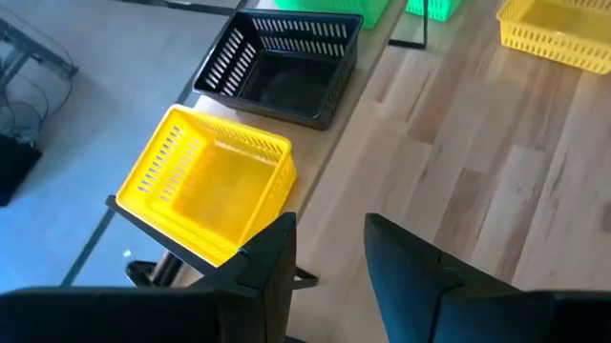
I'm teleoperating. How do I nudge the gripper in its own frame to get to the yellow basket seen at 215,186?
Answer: left by 11.4 centimetres, down by 7.5 centimetres, forward by 22.1 centimetres
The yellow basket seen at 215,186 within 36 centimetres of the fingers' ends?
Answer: yes
